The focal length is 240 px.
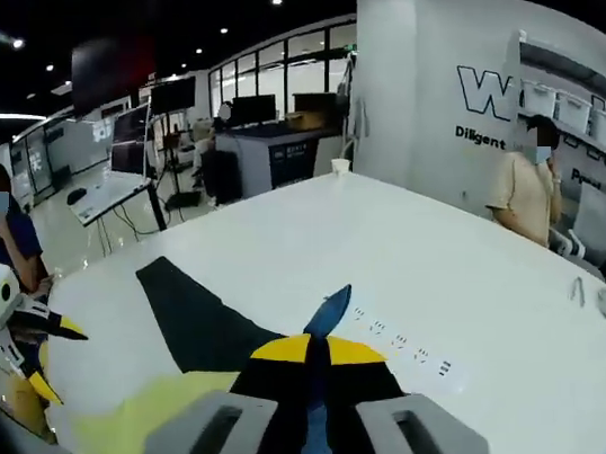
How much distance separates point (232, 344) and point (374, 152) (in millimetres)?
2466

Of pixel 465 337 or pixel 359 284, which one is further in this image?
pixel 359 284

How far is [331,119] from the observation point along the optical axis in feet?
7.874

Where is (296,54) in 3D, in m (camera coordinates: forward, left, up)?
(3.455, 0.138, 3.092)

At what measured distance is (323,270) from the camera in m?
0.465

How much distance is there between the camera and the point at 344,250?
1.710 ft

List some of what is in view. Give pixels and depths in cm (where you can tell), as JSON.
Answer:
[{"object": "broad white worktable", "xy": [412, 273], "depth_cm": 44.5}, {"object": "beige shirt", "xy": [524, 188]}]

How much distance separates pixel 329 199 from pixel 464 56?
2235 millimetres

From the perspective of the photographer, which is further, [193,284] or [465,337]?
[193,284]

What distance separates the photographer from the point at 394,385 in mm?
62

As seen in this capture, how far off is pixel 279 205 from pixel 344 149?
78.14 inches

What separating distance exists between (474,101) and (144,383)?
2.713 m

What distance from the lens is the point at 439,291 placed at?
0.392 metres

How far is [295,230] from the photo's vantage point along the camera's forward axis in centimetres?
60.0

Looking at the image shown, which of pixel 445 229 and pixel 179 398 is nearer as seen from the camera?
pixel 179 398

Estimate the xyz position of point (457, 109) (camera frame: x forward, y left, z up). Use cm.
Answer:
(175.5, -150.0, 115.3)

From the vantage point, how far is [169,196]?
9.762 feet

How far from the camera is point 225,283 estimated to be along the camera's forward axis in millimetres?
436
